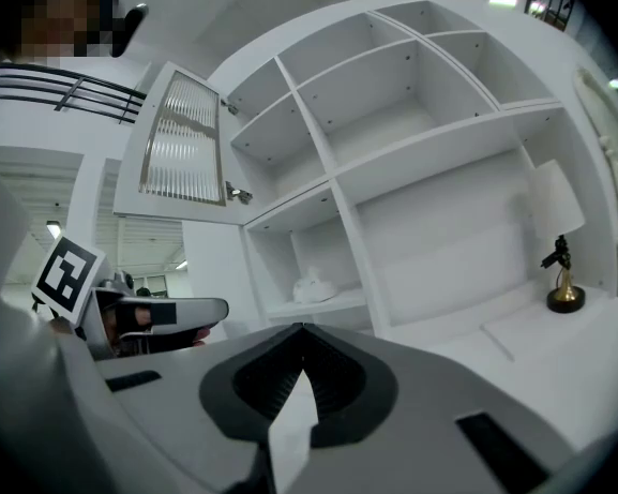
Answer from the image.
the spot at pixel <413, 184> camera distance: 0.492 m.
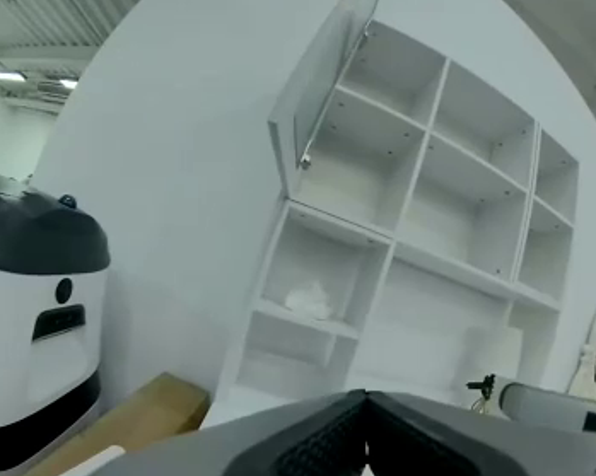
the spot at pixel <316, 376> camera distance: 0.855 m.
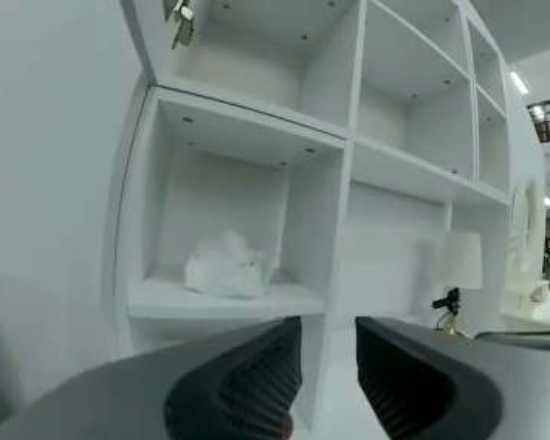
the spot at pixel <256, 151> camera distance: 0.465 m.
